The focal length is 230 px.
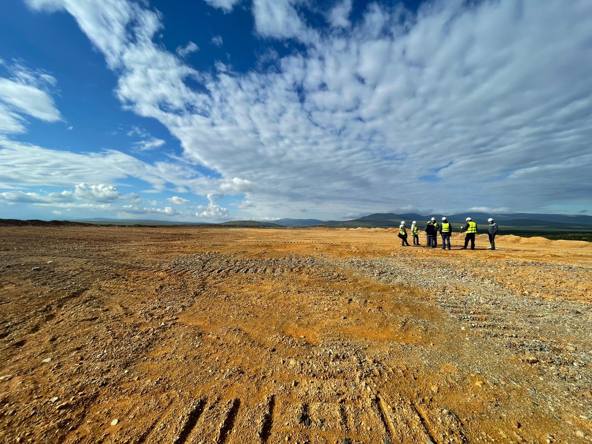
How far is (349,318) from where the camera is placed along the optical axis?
20.4 feet

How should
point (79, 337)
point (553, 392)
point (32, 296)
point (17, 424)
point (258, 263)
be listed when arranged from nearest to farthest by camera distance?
point (17, 424), point (553, 392), point (79, 337), point (32, 296), point (258, 263)

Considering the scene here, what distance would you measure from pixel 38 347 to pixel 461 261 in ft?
54.2

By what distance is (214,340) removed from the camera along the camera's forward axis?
16.6ft

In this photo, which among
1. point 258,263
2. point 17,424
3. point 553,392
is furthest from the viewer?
point 258,263

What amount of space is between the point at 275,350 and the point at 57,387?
3.50 m

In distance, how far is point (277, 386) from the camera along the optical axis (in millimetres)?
3746

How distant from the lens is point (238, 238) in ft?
97.2

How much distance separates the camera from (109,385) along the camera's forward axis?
3711 millimetres

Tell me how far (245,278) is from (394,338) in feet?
20.8

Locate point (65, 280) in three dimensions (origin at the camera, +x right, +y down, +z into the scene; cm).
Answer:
(-856, 218, 855)

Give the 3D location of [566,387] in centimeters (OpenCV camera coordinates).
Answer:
(435, 267, 371)

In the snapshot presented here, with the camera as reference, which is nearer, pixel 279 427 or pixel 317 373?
pixel 279 427

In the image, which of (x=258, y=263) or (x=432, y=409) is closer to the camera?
(x=432, y=409)

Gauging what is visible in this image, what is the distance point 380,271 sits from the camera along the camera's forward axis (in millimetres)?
10898

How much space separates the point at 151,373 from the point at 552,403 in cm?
634

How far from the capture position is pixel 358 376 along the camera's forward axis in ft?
13.0

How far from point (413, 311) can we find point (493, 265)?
798cm

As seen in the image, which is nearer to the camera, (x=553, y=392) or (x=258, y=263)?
(x=553, y=392)

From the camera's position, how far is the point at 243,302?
23.9ft

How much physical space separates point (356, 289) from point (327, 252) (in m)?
7.90

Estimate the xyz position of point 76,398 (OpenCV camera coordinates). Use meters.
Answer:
(-3.27, 2.63, 3.43)

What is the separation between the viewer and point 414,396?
3566 mm
